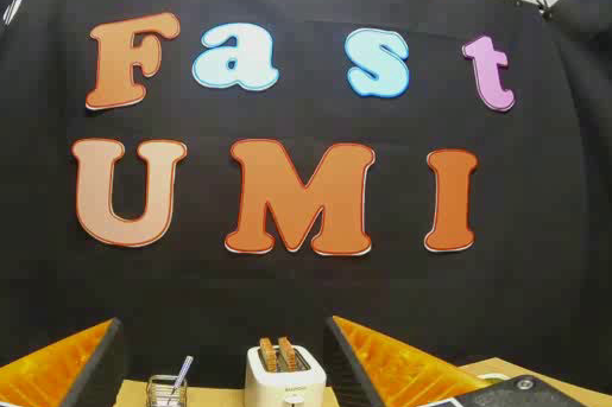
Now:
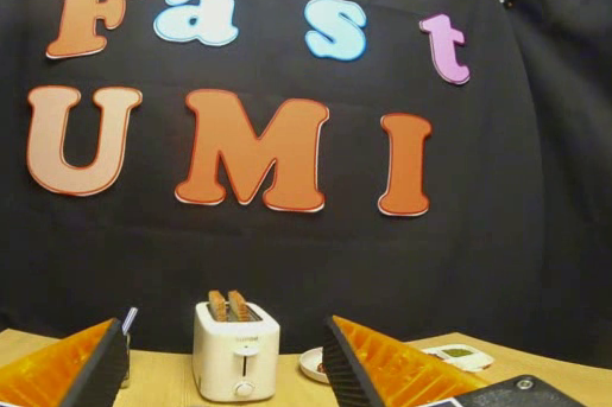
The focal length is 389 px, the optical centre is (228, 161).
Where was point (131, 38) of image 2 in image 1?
[170, 85]
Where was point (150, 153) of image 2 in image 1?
[198, 204]
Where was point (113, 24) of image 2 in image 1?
[150, 71]
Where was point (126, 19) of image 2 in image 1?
[163, 65]
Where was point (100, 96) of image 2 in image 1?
[144, 149]
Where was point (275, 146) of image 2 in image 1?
[321, 193]
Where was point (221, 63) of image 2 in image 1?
[264, 108]
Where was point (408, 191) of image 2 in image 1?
[454, 226]
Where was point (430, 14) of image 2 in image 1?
[472, 37]
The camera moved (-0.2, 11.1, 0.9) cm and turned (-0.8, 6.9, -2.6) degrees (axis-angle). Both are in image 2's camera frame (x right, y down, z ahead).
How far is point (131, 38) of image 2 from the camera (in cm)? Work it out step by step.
In image 1: (170, 85)
Lens distortion: too large to triangulate
Estimated depth ≈ 88.1 cm
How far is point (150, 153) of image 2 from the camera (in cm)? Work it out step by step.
In image 1: (198, 204)
Lens distortion: too large to triangulate
Estimated depth ≈ 79.8 cm
